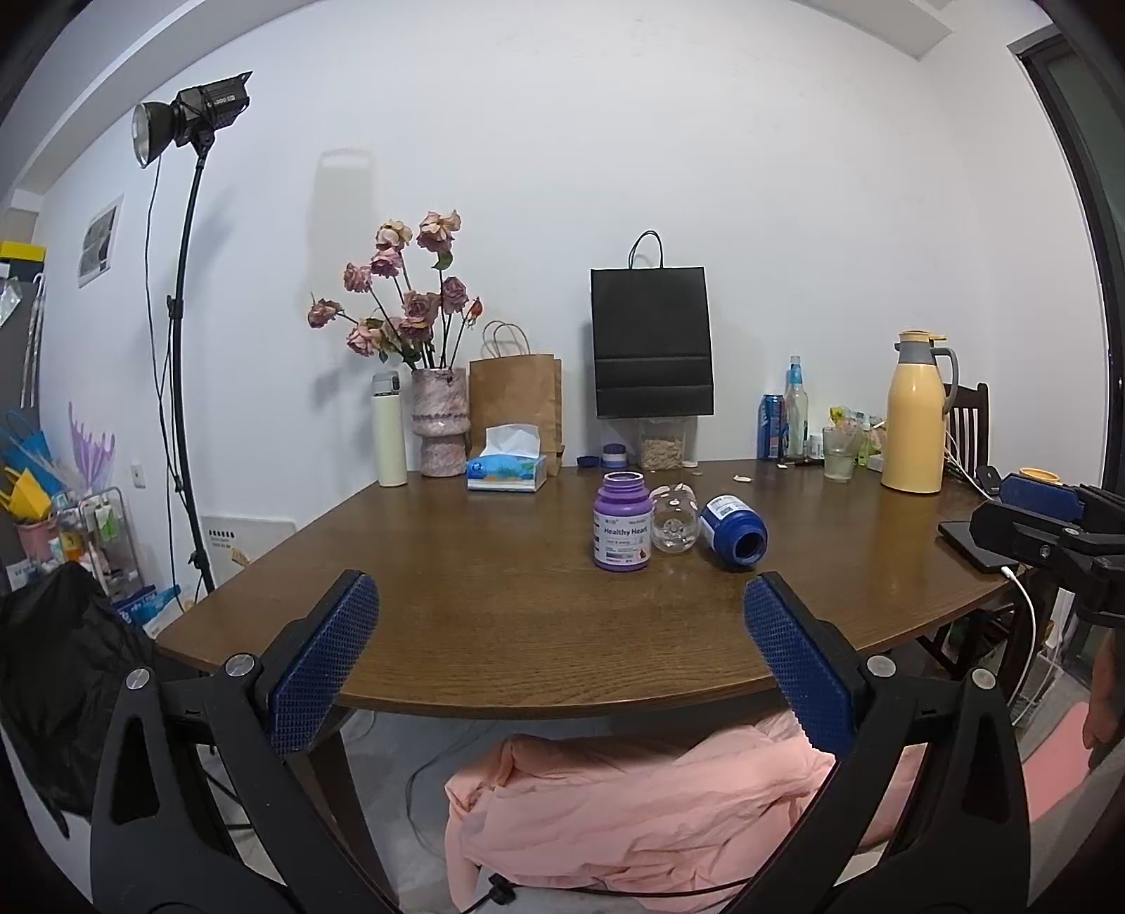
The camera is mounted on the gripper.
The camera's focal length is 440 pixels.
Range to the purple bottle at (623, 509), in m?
approx. 0.441 m
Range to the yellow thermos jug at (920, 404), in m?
approx. 0.601 m
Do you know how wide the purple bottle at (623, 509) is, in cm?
approx. 6.0 cm
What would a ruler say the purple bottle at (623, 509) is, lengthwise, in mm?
approx. 106 mm
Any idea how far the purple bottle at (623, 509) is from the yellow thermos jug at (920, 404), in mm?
approx. 649 mm
